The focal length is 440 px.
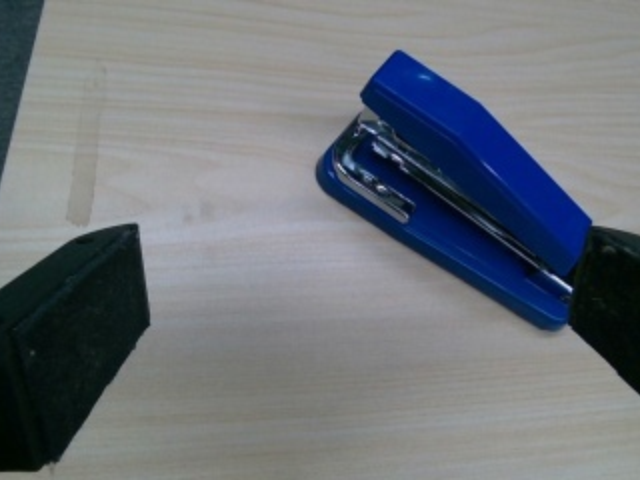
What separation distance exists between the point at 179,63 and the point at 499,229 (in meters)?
0.177

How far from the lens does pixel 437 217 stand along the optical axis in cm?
19.7

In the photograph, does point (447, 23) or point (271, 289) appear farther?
point (447, 23)

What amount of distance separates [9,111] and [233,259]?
0.917 meters

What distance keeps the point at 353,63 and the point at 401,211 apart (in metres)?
0.102

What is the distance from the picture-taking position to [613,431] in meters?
0.181

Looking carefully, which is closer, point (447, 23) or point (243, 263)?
point (243, 263)

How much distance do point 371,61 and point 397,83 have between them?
0.093 m

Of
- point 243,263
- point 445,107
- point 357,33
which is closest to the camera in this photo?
point 445,107

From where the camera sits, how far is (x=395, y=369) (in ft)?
0.583

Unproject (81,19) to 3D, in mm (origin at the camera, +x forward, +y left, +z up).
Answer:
(225, 123, 114)

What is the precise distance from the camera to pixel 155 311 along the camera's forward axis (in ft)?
0.564

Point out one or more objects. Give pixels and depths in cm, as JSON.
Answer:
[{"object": "metal magazine", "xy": [463, 175], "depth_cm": 17.0}]

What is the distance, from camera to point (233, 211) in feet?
0.641

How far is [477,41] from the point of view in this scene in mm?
269

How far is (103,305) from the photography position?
0.077 m

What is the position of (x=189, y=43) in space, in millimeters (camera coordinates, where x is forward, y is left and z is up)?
(230, 69, 104)

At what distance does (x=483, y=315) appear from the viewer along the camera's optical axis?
0.635 feet
